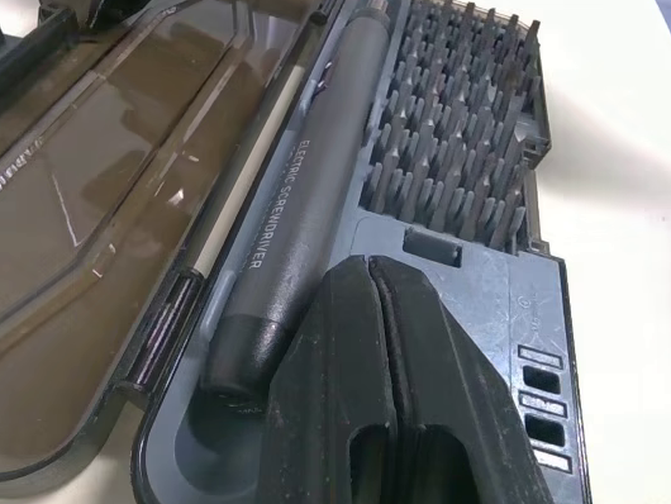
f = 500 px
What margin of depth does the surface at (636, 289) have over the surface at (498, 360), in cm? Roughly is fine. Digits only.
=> 4
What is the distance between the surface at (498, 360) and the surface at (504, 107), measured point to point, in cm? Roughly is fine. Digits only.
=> 9
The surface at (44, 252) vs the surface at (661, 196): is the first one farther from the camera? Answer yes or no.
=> No
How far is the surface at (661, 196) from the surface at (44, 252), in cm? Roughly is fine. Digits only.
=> 19
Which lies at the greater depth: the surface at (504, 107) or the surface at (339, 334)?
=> surface at (504, 107)
